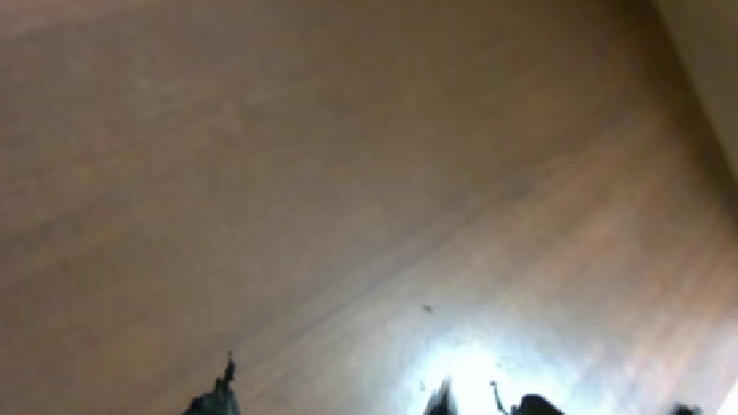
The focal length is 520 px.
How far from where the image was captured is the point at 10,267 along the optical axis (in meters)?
0.294

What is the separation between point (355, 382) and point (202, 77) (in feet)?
0.810

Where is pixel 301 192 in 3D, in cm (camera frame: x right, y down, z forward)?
(-5.1, -1.1, 39.4)

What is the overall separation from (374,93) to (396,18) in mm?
85

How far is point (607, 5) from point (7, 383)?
2.408 feet

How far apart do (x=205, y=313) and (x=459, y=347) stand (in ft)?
0.697

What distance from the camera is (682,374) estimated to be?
23.07 inches

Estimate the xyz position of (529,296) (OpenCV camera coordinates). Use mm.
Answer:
(154, 85, 488)

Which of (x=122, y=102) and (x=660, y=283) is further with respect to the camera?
(x=660, y=283)

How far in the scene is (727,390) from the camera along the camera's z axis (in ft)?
2.057

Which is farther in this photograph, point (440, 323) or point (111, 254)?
point (440, 323)

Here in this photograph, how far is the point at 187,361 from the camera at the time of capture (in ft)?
1.073

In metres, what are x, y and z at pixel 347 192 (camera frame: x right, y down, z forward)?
(-0.017, -0.012, 0.414)

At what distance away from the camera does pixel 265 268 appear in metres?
0.367

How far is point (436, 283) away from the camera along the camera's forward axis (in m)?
0.437

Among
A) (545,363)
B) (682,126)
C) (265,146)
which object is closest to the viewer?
(265,146)

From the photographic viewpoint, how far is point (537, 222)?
0.516 m

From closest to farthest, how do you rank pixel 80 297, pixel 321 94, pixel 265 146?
1. pixel 80 297
2. pixel 265 146
3. pixel 321 94

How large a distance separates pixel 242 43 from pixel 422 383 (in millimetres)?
298

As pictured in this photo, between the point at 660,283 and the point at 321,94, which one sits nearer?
the point at 321,94

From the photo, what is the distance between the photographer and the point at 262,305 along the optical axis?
1.179 ft

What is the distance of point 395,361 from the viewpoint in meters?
0.401

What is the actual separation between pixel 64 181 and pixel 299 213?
0.495 feet
